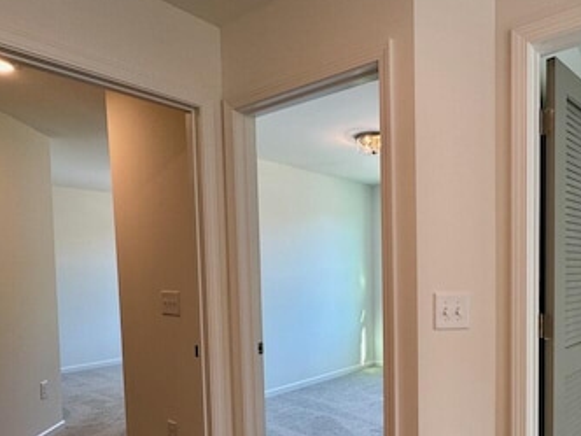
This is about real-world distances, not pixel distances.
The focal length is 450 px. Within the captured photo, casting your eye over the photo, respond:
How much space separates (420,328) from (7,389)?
3.09 metres

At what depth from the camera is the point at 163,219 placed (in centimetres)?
253

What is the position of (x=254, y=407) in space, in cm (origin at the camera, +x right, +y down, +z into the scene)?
(-15, 89, 208)

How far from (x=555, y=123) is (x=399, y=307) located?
2.72ft

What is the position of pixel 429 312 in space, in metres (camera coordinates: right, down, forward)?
(0.47, 0.32, 1.43)

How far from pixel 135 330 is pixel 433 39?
7.13 ft

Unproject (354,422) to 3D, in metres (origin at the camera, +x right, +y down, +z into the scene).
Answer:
(0.54, 1.74, 3.59)

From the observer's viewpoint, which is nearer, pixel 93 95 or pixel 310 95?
pixel 310 95

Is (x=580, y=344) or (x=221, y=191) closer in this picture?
(x=580, y=344)

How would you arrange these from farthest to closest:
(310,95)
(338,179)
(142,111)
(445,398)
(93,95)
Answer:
(338,179), (93,95), (142,111), (310,95), (445,398)

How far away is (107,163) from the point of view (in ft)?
17.1

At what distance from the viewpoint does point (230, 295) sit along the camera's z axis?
2129mm

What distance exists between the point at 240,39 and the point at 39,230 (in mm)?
2501

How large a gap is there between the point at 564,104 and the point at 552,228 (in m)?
0.45

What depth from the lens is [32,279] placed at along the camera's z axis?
3.75 metres

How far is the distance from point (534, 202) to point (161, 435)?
2298mm

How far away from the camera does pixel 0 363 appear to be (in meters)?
3.32

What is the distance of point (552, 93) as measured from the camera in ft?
4.90

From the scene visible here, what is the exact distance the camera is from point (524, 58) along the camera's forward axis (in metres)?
1.44

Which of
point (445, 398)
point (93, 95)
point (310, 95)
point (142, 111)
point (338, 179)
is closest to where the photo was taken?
point (445, 398)

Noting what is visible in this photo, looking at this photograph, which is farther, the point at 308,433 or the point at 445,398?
the point at 308,433

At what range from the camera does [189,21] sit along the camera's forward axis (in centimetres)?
225

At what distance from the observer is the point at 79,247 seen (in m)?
6.87
